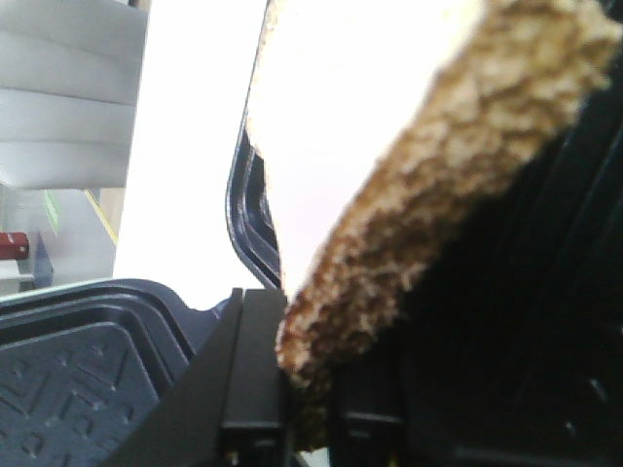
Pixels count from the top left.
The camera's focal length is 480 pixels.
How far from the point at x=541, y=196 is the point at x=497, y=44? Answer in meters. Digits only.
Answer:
0.050
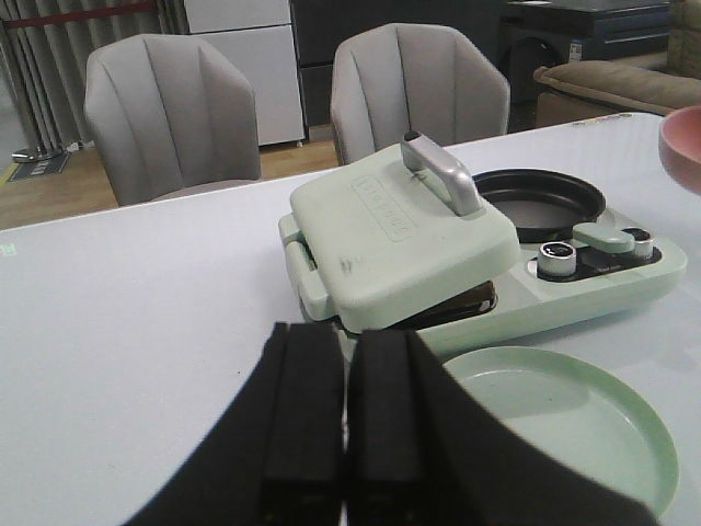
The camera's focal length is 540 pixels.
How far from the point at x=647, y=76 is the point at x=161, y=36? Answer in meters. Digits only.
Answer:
1.465
